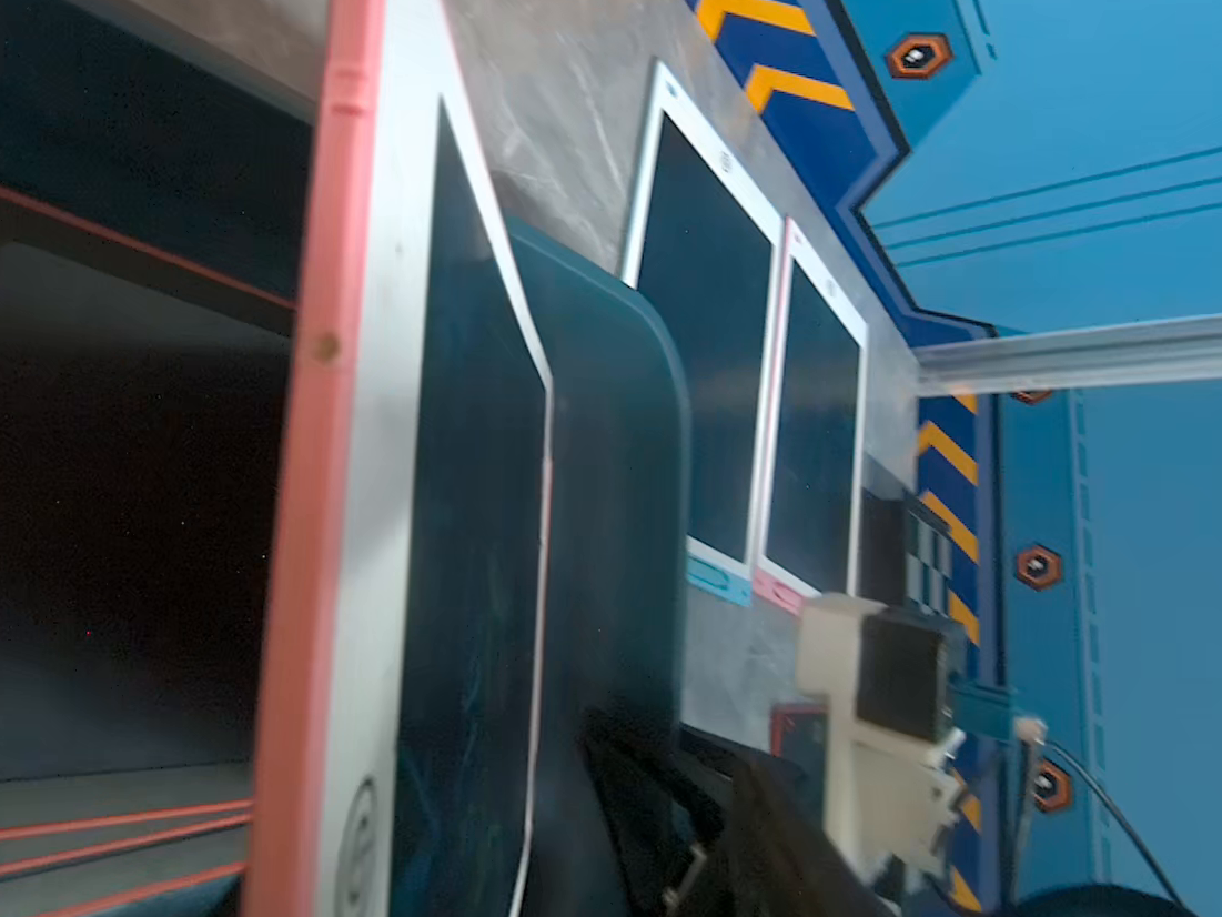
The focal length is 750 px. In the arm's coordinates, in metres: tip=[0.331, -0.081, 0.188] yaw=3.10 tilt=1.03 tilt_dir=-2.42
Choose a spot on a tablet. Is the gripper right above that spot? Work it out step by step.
Tablet: pixel (702, 239)
Where the gripper would land: (70, 643)
Gap right in the picture ≈ 0.347 m
Gap up in the picture ≈ 0.195 m
Picture right, in the arm's axes = (cos(yaw), sin(yaw)) = (cos(3.10), sin(3.10)) = (-0.999, 0.042)
Picture up, in the arm's axes = (-sin(yaw), cos(yaw)) = (-0.042, -0.999)
Move = gap right · picture right + gap up · picture up = 0.347 · (-0.999, 0.042) + 0.195 · (-0.042, -0.999) = (-0.355, -0.180) m
Goal = tip + move = (0.331, -0.081) + (-0.355, -0.180) = (-0.024, -0.261) m
Length of the move = √((-0.355)² + (-0.180)²) = 0.398 m
Lined up (within 0.02 m)? 0.398 ≥ 0.02, so no
